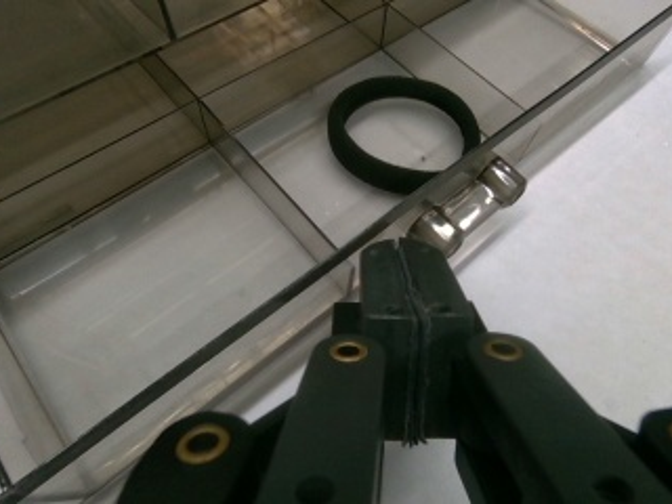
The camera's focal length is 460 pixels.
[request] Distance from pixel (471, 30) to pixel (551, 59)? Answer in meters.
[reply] 0.033 meters
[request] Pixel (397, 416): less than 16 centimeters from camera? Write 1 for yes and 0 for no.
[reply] 1
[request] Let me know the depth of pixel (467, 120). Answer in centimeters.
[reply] 14.5 centimeters
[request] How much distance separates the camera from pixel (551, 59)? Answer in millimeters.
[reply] 171 millimeters
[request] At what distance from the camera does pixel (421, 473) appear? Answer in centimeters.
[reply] 10.3 centimeters
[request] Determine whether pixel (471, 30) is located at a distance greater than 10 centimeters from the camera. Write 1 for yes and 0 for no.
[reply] 1
